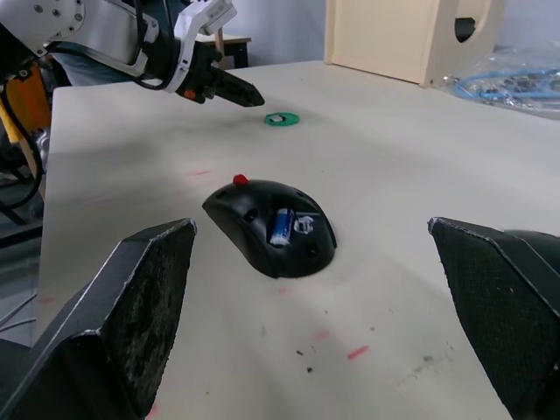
**Question:** In this picture, how far from the camera is point <66, 45>?
**Answer:** 12 inches.

**Question:** How far off is point <361, 332> from whoever took this picture?
**Answer:** 7 inches.

**Question:** Find the distance between point <544, 227> and the camera.
**Answer:** 9 inches.

**Question:** what is distance of point <354, 137> to the camera
**Answer:** 15 inches.

